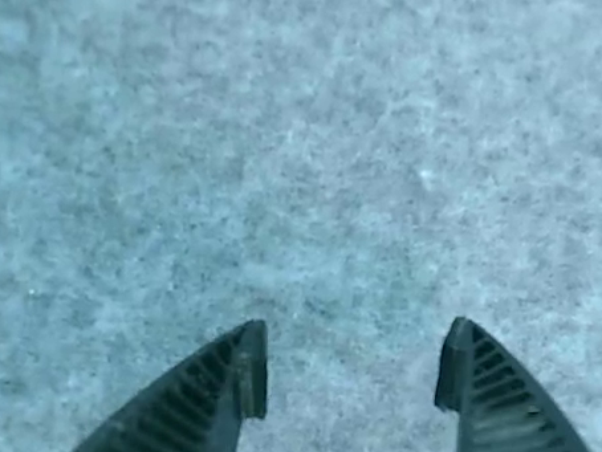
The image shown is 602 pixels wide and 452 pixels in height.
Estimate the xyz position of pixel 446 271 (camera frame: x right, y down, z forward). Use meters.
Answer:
(0.032, 0.010, 0.129)

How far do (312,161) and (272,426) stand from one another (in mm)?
58

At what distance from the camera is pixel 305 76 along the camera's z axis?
12.7cm

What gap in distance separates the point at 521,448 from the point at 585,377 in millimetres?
58

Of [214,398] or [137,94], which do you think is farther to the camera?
[137,94]

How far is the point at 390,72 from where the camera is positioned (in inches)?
5.02

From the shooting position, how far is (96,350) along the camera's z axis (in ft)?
0.424

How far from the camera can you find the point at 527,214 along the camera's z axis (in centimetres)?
12.9

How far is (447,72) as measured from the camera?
0.419 feet

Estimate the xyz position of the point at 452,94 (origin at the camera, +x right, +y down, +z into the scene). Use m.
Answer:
(0.033, -0.028, 0.128)

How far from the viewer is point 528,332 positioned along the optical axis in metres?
0.131

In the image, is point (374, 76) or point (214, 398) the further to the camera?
point (374, 76)

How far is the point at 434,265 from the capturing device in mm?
129

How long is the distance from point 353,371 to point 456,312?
0.026 metres

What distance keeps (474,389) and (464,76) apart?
6.7 cm

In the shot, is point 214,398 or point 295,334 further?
point 295,334

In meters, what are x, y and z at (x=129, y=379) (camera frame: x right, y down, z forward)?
(-0.037, 0.033, 0.129)

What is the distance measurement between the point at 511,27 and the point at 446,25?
14 millimetres

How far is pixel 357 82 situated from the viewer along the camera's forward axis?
12.7cm

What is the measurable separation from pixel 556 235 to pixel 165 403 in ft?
0.290

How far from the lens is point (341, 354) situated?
13.0cm
